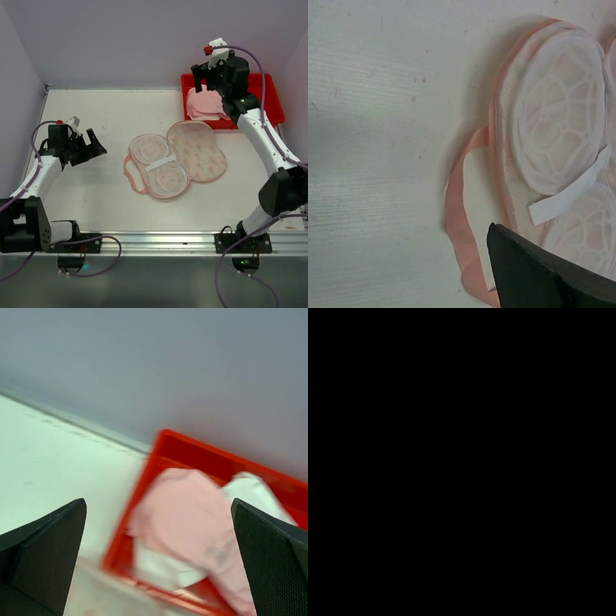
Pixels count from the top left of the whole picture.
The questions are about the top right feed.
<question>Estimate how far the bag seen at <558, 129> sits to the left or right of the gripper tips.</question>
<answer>14.9 centimeters to the right, roughly.</answer>
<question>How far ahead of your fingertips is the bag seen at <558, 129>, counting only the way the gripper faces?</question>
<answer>Looks like 15.9 centimeters.</answer>
